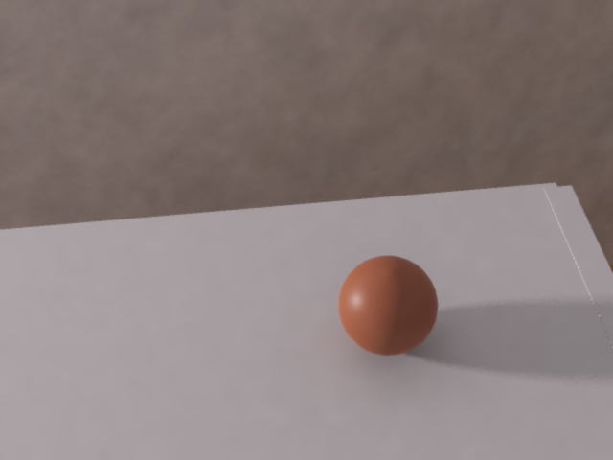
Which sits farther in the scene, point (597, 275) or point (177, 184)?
point (177, 184)

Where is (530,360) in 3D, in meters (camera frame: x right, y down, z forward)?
(0.098, 0.057, 0.377)

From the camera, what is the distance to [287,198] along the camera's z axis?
39.81 inches

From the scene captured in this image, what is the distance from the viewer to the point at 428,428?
0.355 metres

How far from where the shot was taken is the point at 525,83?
101.9 cm

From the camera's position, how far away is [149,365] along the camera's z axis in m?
0.379

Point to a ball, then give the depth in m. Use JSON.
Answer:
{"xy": [388, 305], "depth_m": 0.351}

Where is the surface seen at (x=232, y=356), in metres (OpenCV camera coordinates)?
(-0.033, 0.056, 0.381)

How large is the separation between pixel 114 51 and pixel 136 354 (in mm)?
480

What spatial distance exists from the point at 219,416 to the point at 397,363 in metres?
0.080

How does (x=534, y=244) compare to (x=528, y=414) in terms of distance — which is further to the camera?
(x=534, y=244)

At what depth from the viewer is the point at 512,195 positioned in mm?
449

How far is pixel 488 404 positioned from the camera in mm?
362

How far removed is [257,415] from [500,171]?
2.673 ft

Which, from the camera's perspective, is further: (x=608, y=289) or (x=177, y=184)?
(x=177, y=184)

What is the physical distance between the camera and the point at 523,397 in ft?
1.196

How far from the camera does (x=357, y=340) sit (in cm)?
36.4

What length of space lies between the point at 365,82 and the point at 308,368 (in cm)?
59.9
